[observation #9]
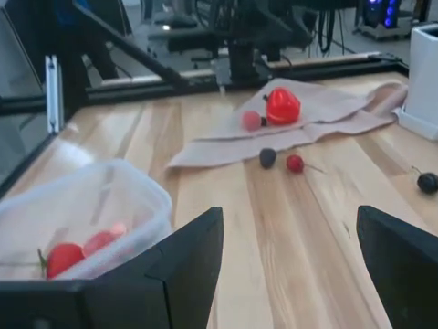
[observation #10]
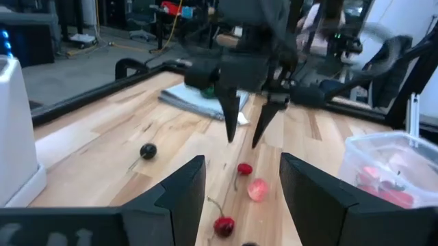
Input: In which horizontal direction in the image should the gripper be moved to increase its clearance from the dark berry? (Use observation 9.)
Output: left
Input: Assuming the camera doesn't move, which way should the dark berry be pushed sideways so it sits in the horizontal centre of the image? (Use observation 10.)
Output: right
